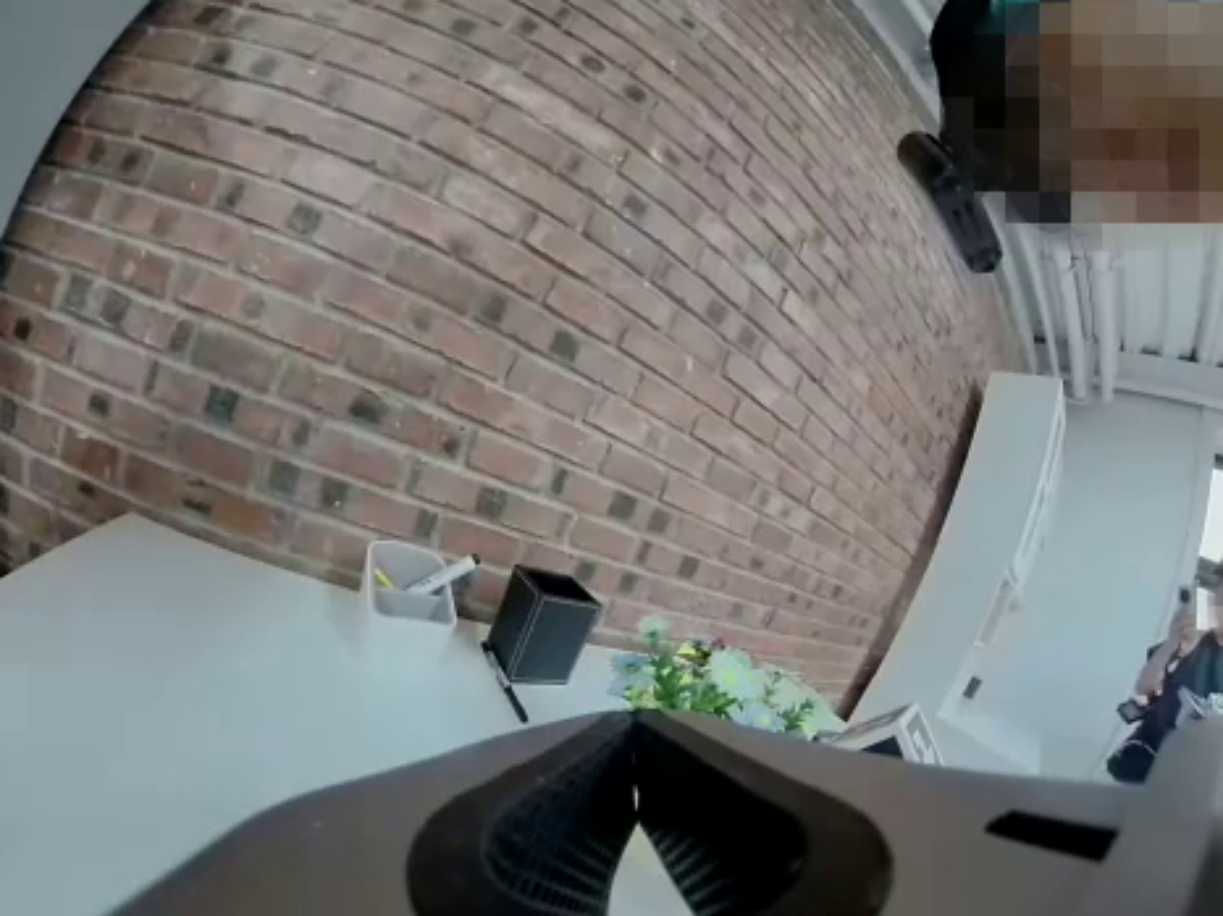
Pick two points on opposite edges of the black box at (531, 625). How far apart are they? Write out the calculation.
Actual span ≈ 10.6 cm
Edge pixels: (499, 613), (583, 645)
Span in pixels = √((583 − 499)² + (645 − 613)²) = 90 px
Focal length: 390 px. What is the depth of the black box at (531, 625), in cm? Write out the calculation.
Depth = focal length × actual span ÷ span in pixels = 390 × 10.6 ÷ 90 = 45.9 cm
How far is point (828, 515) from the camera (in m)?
0.855
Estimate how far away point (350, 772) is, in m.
0.221
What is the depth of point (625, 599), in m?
0.658
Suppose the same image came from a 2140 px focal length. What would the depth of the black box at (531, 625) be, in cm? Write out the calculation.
Depth = focal length × actual span ÷ span in pixels = 2140 × 10.6 ÷ 90 = 252.0 cm
